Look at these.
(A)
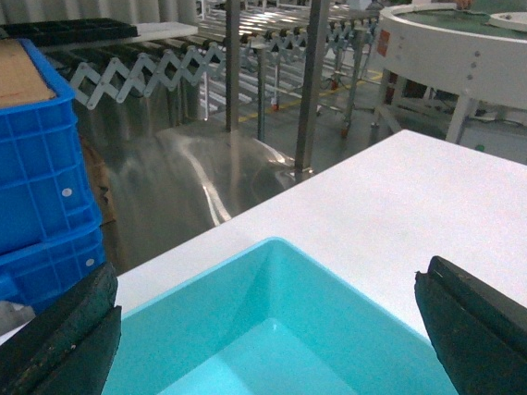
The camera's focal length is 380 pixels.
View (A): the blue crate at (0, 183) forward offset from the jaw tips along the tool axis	253 mm.
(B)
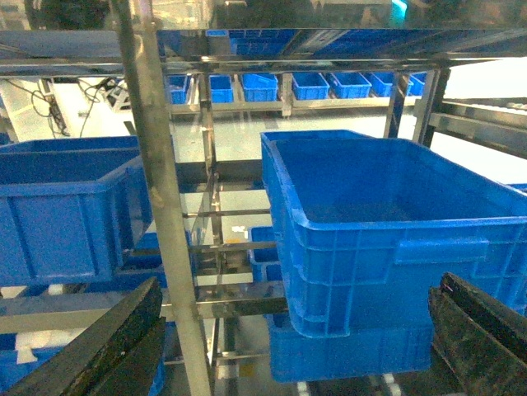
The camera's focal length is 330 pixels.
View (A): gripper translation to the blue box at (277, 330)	Right 31 mm, down 251 mm and forward 174 mm.
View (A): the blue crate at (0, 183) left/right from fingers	Left 251 mm.
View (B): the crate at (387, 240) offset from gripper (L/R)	Right 119 mm.
